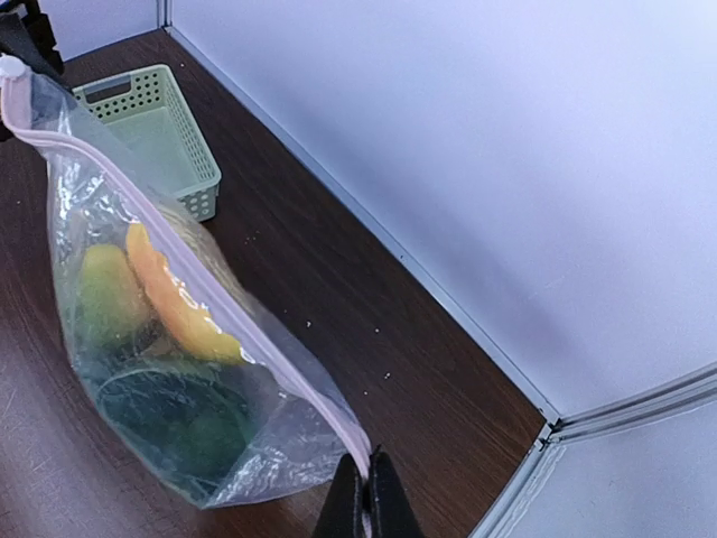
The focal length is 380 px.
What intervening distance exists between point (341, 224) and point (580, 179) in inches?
12.86

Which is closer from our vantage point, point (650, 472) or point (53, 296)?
point (650, 472)

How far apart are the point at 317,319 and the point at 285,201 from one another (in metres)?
0.185

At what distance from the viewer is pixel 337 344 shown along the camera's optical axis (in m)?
0.448

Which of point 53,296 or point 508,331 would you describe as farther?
point 508,331

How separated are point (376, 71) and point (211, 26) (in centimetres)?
44.0

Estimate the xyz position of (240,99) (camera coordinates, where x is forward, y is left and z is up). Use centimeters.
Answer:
(63.7, 23.1, 31.2)

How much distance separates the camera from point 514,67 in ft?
1.042

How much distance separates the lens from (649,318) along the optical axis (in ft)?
1.096

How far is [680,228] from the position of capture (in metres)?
0.270

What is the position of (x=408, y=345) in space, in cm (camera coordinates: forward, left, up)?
(47.4, -5.6, -10.0)

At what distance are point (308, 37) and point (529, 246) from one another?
41.5 centimetres

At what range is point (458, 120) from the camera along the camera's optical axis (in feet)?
1.301

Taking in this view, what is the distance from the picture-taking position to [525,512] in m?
0.398

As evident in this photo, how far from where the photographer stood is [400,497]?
0.227 ft

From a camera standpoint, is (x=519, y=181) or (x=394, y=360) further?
(x=394, y=360)

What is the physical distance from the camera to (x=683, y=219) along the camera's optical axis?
264 millimetres

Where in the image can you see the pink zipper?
(191, 263)
